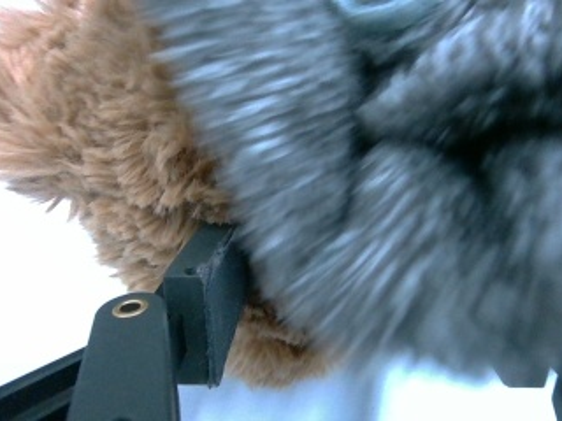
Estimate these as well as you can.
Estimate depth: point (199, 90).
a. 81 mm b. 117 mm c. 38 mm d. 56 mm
a

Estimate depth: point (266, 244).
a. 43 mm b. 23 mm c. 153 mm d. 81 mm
d

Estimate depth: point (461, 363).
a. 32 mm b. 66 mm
b

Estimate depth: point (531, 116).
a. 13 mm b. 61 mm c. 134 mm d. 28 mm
b

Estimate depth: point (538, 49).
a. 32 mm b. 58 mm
b

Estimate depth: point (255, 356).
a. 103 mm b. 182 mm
a

